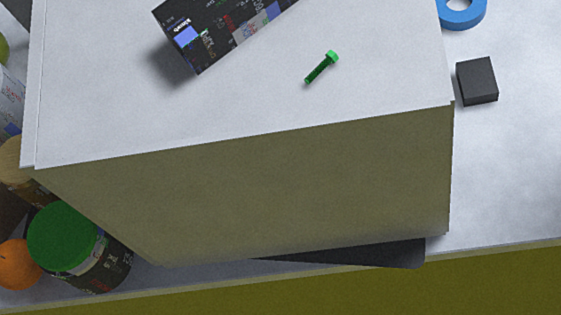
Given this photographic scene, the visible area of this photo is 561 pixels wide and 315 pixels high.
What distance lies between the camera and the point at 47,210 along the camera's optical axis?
770 mm

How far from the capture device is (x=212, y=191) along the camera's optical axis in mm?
627

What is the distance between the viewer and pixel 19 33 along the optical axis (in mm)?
1024

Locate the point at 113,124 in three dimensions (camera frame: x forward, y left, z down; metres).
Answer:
(0.560, 0.131, -0.026)

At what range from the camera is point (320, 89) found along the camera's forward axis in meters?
0.537

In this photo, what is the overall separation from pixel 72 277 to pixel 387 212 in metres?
0.339

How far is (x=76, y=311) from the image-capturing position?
5.511ft

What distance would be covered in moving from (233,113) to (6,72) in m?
0.397

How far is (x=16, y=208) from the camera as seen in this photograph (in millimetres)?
882

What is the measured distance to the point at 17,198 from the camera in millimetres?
875

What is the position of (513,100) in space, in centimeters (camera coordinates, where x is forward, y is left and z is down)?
(83.8, -26.4, -6.5)

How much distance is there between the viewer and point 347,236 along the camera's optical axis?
77.4 centimetres

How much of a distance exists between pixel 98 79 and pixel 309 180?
0.195m

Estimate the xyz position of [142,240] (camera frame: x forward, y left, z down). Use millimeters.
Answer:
(739, 142, 86)

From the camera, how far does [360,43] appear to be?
545 mm
